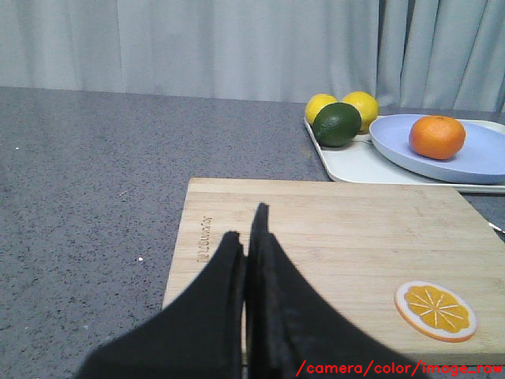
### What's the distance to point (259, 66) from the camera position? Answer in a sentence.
As far as I can tell, point (259, 66) is 79.6 centimetres from the camera.

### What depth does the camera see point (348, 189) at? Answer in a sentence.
As far as I can tell, point (348, 189) is 46.9 centimetres from the camera.

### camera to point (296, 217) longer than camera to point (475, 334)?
Yes.

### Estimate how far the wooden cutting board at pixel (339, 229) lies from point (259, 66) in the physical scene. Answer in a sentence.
The estimated distance from the wooden cutting board at pixel (339, 229) to point (259, 66) is 49.3 centimetres.

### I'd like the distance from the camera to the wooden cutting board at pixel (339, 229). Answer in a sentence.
The camera sees the wooden cutting board at pixel (339, 229) at a depth of 39.3 centimetres.

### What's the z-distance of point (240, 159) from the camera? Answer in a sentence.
Relative to the camera, point (240, 159) sits at a depth of 56.7 centimetres.

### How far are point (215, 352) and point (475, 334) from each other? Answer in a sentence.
In the real scene, point (215, 352) and point (475, 334) are separated by 29.7 centimetres, point to point.

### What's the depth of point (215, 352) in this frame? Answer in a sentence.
Measured from the camera, point (215, 352) is 5.9 centimetres away.

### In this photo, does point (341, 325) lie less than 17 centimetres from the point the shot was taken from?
Yes.

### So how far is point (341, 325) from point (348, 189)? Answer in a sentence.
Point (341, 325) and point (348, 189) sit about 41.0 centimetres from each other.

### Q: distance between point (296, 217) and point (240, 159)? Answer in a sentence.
Point (240, 159) lies at a distance from point (296, 217) of about 18.3 centimetres.

